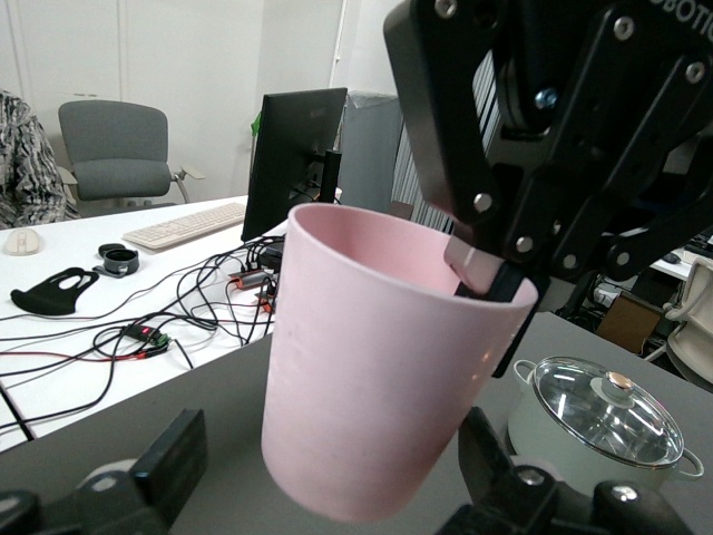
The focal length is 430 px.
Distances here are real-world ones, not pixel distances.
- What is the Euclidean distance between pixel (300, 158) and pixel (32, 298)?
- ~24.8 inches
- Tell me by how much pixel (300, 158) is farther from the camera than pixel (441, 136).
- By about 36.4 inches.
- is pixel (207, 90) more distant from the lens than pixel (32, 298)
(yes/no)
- Yes
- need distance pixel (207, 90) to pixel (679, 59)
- Estimated: 103.2 inches.
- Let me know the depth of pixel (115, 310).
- 34.7 inches from the camera.
